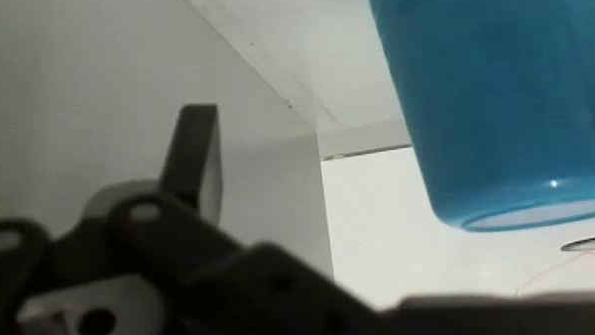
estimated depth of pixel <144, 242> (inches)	4.1
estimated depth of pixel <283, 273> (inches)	3.6
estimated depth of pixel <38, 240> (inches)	4.1
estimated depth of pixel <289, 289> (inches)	3.5
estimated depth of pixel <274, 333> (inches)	3.3
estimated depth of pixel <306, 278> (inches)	3.5
